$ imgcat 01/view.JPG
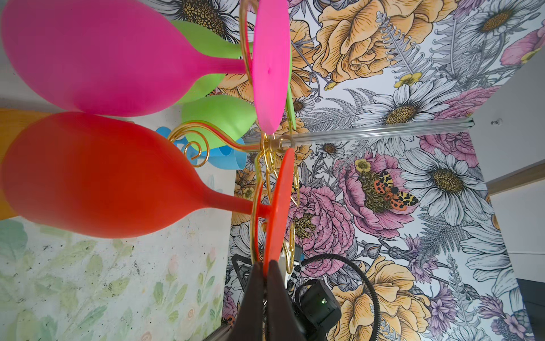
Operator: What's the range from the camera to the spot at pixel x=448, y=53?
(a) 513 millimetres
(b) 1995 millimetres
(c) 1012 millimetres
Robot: a
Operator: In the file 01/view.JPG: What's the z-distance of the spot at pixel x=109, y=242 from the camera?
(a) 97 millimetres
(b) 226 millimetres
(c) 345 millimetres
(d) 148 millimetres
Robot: c
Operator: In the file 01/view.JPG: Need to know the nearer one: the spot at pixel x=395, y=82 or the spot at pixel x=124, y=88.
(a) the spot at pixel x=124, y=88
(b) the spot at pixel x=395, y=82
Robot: a
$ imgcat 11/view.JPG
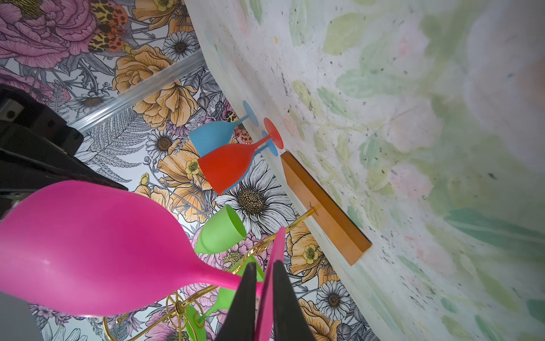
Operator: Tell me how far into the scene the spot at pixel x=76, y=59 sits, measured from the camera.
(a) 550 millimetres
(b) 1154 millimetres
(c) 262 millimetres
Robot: a
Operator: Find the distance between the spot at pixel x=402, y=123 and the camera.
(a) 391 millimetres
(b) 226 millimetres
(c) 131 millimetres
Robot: c
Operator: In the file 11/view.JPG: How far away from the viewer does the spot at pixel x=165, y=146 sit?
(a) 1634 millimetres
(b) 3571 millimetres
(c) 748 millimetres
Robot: c
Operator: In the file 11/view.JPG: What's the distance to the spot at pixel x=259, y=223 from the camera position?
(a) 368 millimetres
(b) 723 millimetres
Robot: b
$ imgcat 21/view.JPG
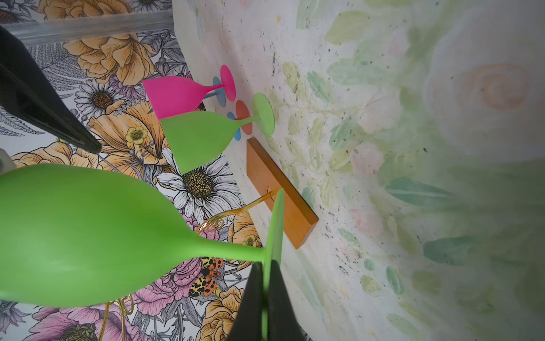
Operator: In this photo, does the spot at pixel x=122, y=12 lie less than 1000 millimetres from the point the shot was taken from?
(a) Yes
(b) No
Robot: a
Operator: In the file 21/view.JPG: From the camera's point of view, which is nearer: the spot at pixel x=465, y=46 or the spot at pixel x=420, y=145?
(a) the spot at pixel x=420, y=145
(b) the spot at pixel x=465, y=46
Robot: b
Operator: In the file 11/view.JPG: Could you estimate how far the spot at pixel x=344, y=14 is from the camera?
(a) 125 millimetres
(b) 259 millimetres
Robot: a
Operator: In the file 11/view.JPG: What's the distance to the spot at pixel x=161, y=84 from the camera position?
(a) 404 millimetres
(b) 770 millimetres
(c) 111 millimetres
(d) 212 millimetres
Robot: b
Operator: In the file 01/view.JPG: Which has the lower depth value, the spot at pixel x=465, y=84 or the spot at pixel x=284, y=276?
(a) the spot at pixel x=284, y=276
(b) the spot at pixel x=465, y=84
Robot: a
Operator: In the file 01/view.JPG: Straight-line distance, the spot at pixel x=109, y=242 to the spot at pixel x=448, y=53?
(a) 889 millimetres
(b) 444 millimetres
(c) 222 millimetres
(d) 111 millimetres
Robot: a
